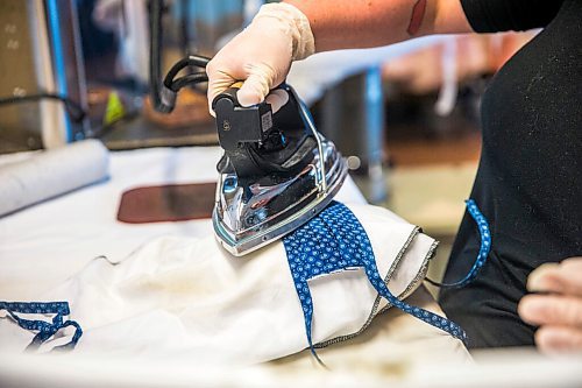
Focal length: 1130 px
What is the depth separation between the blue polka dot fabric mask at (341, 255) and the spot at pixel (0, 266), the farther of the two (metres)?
0.26 metres.
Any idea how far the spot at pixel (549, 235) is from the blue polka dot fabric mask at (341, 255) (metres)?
0.28 metres.
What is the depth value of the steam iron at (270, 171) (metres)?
1.39 metres.
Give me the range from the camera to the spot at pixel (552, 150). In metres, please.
1.39 metres.
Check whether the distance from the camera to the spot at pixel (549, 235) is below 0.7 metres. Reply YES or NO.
NO.
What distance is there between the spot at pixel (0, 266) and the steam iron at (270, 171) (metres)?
0.43 metres.
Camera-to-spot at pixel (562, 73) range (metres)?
1.41 metres.
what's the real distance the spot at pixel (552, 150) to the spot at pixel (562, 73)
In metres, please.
0.10 metres.
